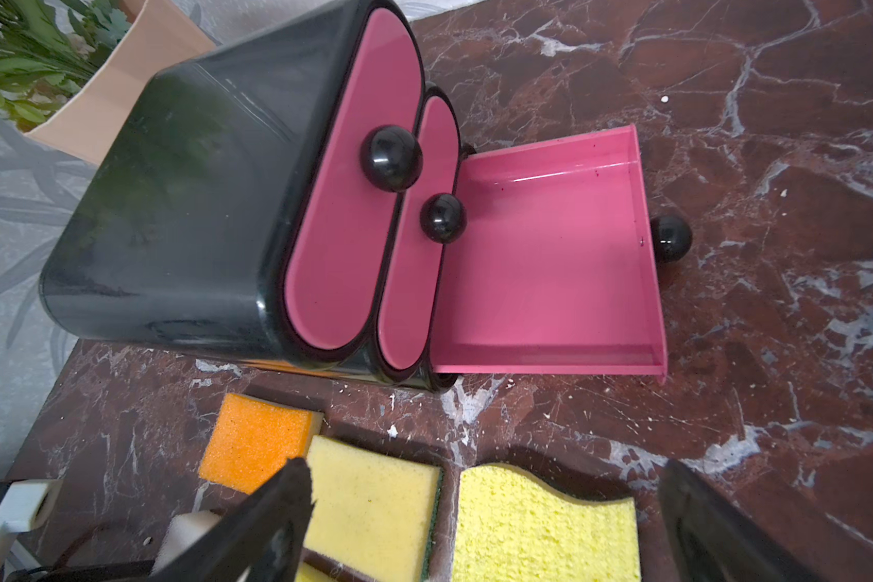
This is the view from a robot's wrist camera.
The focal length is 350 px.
gripper aim correction toward the yellow sponge at pixel (531, 533) (metres): right by 0.030, down by 0.135
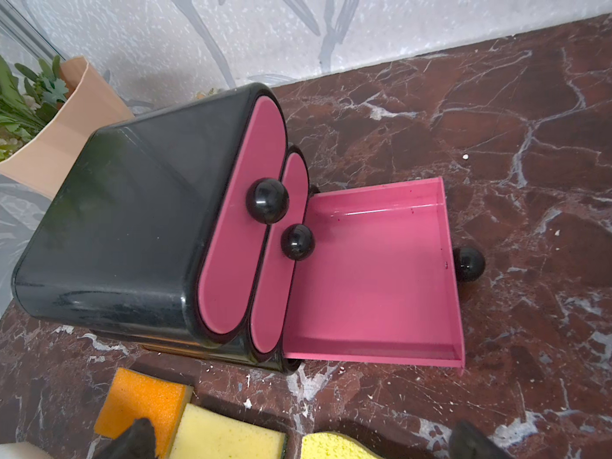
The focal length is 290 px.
gripper aim correction toward the black knob at pixel (266, 193) (metres): left by 0.024, up by 0.038
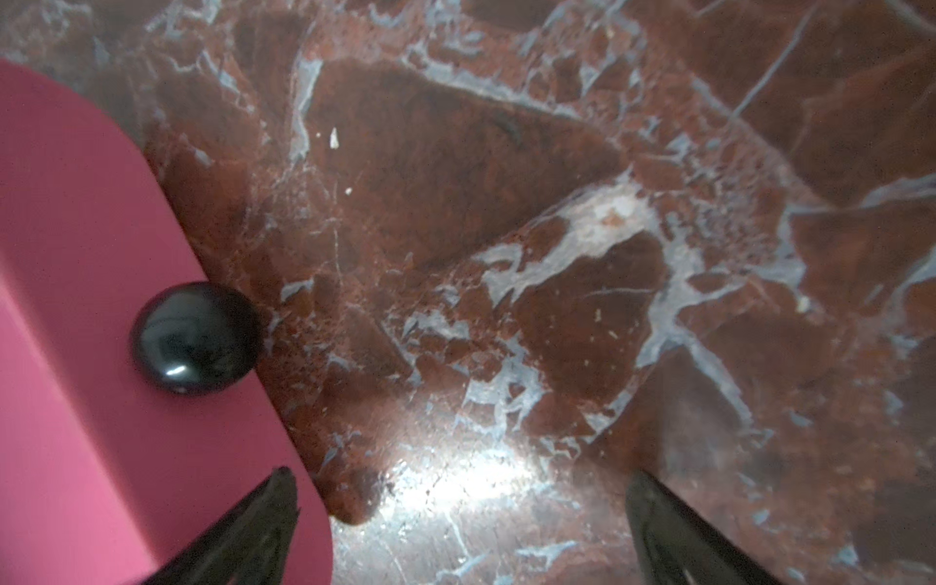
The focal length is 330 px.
gripper aim correction toward the black knob at pixel (196, 340) (metres): left by 0.071, up by 0.038
